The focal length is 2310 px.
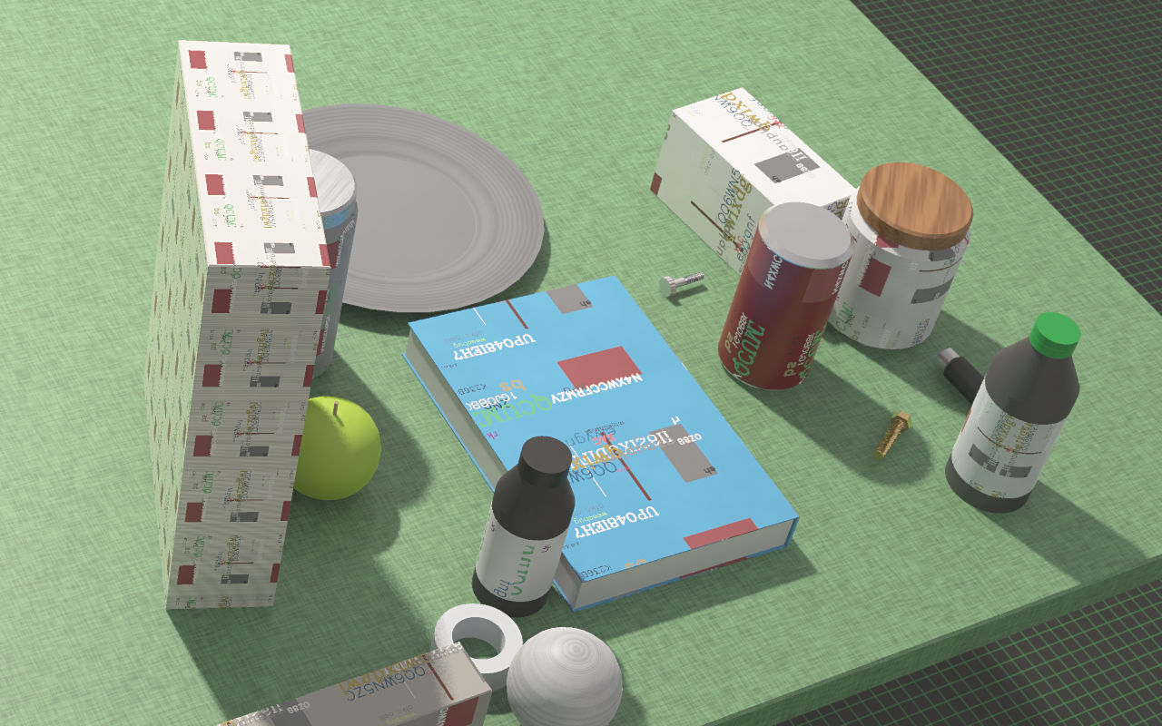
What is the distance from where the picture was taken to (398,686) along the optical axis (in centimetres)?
129.2

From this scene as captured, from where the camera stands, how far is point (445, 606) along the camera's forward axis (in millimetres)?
1398

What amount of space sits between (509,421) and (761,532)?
0.175 m

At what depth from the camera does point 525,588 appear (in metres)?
1.385

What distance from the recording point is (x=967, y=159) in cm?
184.4

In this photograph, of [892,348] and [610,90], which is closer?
[892,348]

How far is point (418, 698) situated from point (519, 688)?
2.33 inches

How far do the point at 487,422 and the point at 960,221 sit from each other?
36.8 cm

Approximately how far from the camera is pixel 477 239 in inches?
64.69

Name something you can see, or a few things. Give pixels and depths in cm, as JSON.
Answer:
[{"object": "bottle", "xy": [526, 530], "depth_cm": 135.0}]

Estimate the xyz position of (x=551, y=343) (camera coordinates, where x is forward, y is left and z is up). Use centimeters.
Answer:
(154.3, 2.0, 1.3)

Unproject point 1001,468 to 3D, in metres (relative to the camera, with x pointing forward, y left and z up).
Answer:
(1.526, -0.278, -0.070)

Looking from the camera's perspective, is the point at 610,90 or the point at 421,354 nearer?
the point at 421,354

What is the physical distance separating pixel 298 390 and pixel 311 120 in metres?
0.485

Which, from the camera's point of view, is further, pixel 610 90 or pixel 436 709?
pixel 610 90

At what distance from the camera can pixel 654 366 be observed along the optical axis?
154.8 cm

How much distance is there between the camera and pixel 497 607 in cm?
139.8

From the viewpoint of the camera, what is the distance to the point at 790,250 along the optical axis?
1516 mm
